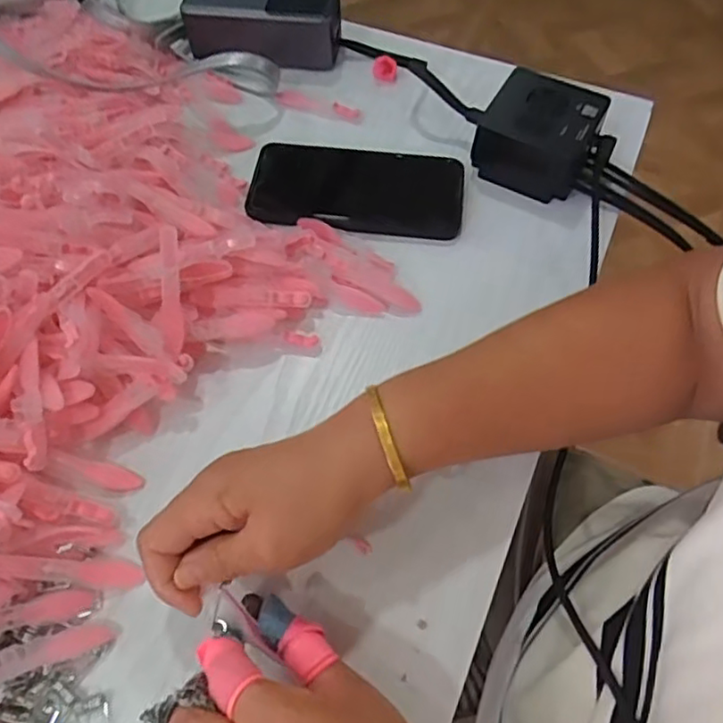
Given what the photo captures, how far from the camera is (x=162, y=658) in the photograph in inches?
12.44

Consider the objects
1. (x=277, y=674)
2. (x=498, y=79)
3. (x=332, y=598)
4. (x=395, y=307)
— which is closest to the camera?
(x=277, y=674)

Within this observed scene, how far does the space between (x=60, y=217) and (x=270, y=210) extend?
14.1 cm

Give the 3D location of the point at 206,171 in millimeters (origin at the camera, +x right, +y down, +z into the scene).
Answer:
(-119, -146, 460)

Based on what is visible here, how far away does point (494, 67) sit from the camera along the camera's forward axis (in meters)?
0.547

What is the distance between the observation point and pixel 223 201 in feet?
1.487

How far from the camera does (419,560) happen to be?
34.0cm

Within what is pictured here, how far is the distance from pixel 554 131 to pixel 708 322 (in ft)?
0.656

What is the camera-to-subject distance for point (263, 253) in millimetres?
399

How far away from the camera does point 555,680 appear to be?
1.081ft

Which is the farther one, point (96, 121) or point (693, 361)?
point (96, 121)

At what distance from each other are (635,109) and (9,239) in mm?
502

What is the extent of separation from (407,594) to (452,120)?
0.367 m

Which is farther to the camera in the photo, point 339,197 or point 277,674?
point 339,197

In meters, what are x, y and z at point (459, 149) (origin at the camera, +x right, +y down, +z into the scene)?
(0.078, -0.171, 0.485)

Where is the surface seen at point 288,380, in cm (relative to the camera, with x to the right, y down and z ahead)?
(-4.7, 1.2, 39.4)

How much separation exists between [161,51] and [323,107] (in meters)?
0.156

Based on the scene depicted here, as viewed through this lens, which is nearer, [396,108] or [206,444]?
[206,444]

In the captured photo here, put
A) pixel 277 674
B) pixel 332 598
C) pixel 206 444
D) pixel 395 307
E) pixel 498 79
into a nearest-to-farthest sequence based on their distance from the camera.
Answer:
pixel 277 674, pixel 332 598, pixel 206 444, pixel 395 307, pixel 498 79

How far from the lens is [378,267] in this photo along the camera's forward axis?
426mm

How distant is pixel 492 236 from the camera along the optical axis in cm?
44.4

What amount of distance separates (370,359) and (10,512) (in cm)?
21.9

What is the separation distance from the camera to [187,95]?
20.31 inches
